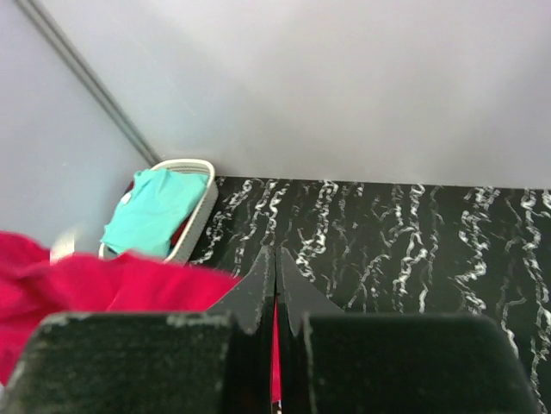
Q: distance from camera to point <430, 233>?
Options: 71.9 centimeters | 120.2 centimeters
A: 71.9 centimeters
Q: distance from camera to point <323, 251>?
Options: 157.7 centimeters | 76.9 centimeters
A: 76.9 centimeters
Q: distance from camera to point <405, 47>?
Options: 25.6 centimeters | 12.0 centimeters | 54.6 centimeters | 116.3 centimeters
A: 54.6 centimeters
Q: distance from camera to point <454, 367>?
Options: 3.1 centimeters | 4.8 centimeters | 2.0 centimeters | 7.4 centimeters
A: 3.1 centimeters
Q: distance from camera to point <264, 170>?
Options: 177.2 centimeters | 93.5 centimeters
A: 93.5 centimeters
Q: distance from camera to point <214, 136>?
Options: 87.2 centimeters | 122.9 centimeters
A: 87.2 centimeters
